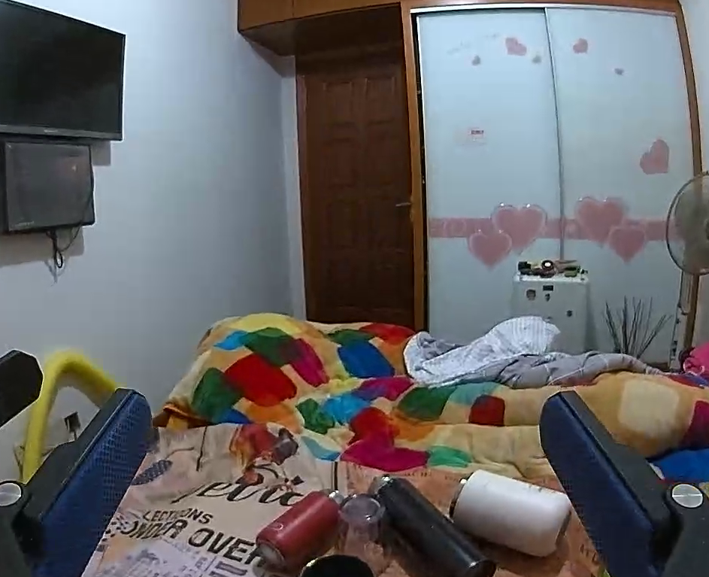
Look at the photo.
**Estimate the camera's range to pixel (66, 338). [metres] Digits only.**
1.39

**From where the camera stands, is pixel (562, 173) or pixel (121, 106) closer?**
pixel (121, 106)

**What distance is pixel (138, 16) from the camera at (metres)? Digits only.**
1.60

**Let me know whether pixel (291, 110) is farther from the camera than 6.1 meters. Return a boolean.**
false

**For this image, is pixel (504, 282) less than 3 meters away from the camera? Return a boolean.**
true

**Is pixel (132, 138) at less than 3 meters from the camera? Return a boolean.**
true

